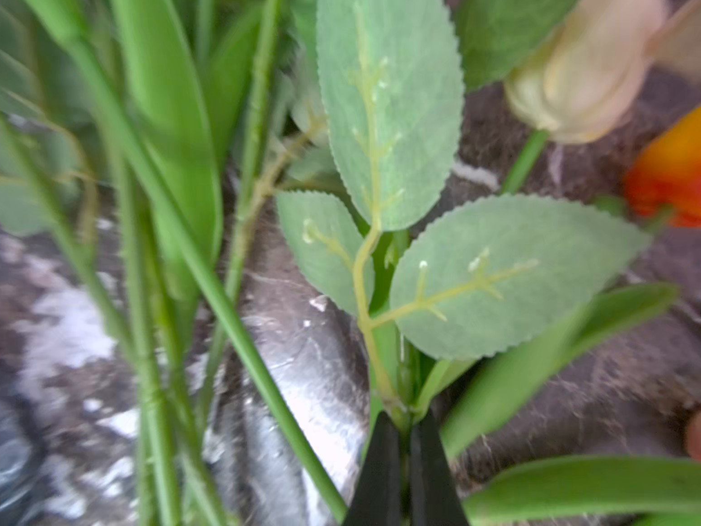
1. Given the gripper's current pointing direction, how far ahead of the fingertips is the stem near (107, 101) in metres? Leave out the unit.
0.028
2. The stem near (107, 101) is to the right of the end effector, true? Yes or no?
no
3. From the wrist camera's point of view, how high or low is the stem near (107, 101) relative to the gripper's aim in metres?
up 0.086
